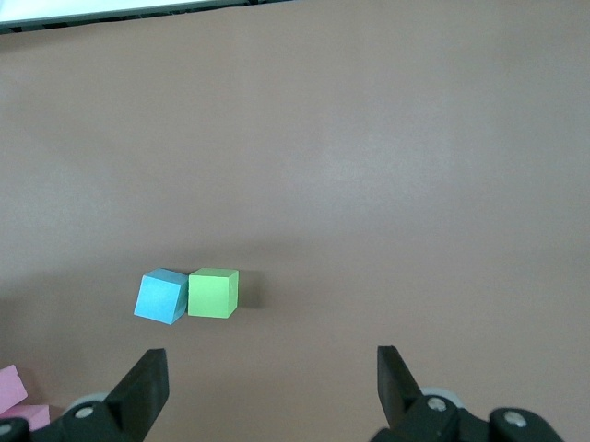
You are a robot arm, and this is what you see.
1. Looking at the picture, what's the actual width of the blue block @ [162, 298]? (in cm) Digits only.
7.0
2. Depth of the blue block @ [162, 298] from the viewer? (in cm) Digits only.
52.0
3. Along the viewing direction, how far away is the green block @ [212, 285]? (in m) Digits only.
0.514
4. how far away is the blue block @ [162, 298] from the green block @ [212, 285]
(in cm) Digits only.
7.7
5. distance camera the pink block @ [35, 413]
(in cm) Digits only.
57.5
